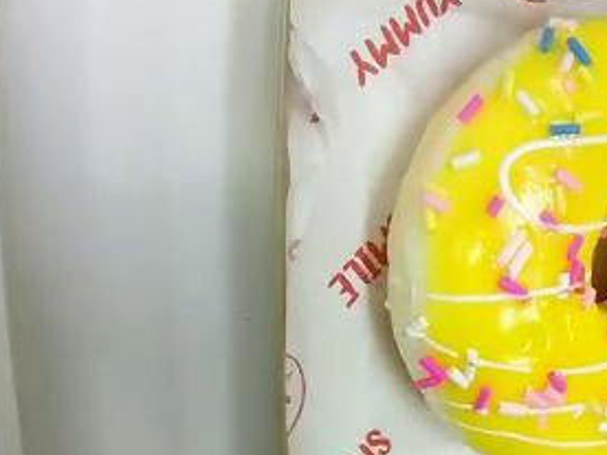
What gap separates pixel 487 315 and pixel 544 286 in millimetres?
11

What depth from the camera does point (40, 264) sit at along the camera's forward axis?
0.128 m

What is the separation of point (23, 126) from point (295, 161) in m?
0.047

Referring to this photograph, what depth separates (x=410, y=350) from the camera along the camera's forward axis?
13.6 cm

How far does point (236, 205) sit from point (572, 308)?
0.062 m

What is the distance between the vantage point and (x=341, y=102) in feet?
0.458

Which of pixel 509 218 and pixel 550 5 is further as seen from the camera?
pixel 550 5

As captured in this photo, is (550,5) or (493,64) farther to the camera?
(550,5)

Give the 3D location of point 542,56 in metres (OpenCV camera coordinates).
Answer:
(0.041, -0.030, 0.132)

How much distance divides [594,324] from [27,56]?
4.21 inches

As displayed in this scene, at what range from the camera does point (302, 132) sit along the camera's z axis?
0.452 feet

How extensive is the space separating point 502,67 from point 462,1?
21mm

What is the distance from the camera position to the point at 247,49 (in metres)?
0.137

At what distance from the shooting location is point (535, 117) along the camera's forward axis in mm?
128

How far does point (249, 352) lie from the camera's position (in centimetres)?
14.5

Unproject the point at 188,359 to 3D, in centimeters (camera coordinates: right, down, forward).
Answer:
(-2.1, 2.4, 14.2)

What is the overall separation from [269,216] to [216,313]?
0.020 m

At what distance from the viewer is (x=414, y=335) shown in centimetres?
13.3

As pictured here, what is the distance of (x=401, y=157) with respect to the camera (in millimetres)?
148

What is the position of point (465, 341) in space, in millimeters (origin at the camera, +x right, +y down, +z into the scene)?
(27, 19, 128)
